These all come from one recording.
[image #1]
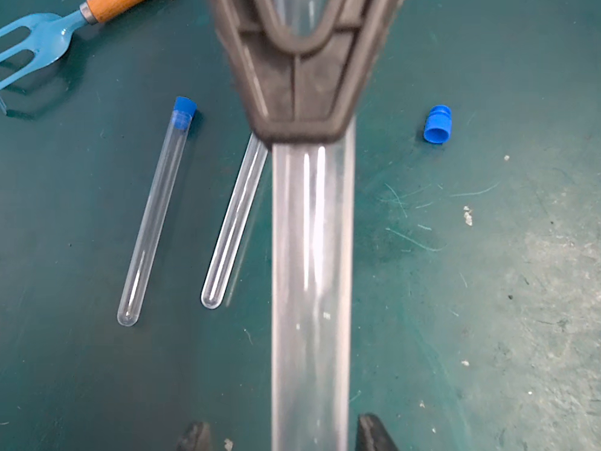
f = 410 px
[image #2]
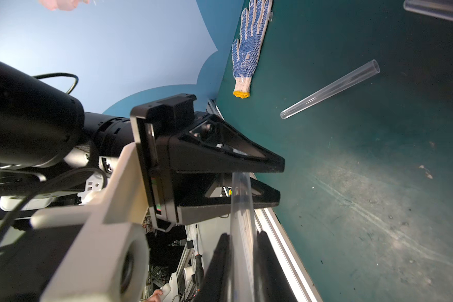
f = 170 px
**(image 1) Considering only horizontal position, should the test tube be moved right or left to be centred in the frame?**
right

